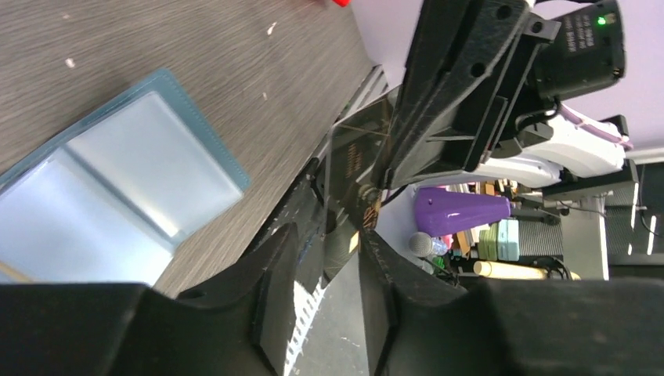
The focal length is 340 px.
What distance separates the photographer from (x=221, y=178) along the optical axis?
229mm

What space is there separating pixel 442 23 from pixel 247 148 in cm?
21.3

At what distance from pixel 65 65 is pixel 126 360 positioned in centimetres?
23.8

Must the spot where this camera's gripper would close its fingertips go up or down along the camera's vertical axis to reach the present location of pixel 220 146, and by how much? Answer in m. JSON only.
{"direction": "up", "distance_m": 0.048}

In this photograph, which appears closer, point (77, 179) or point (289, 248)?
point (289, 248)

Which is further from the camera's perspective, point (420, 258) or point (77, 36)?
point (420, 258)

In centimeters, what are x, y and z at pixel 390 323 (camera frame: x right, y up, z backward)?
(1.4, -3.2, -8.0)

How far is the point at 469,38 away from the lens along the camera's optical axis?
0.183 meters

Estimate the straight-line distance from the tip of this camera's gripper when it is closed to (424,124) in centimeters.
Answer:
7.5

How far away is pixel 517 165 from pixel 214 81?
393mm

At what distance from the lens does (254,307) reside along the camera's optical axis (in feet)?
0.253

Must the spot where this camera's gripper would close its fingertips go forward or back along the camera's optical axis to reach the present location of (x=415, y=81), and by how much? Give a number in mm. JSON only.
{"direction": "forward", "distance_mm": 37}

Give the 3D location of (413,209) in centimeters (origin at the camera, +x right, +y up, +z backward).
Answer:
(19.4, -4.9, -80.5)

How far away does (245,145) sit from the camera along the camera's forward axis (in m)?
0.334

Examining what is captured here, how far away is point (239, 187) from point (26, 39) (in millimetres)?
145

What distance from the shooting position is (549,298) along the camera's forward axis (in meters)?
0.033

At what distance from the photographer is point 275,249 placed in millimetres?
109

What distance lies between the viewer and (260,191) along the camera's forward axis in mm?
347

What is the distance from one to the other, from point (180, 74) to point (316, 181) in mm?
205

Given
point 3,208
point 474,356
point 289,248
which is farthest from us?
point 3,208

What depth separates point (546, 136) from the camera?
334 mm

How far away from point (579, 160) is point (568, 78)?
230mm

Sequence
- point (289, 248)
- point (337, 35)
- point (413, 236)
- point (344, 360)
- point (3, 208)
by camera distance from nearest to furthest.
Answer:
1. point (289, 248)
2. point (3, 208)
3. point (344, 360)
4. point (337, 35)
5. point (413, 236)

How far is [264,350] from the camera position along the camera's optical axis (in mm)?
87

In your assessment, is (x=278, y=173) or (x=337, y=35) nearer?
(x=278, y=173)

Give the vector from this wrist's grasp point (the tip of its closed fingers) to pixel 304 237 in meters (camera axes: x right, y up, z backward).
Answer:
(-0.030, -0.040, -0.255)

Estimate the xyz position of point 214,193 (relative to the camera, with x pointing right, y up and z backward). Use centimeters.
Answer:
(-8.1, -0.3, -23.3)
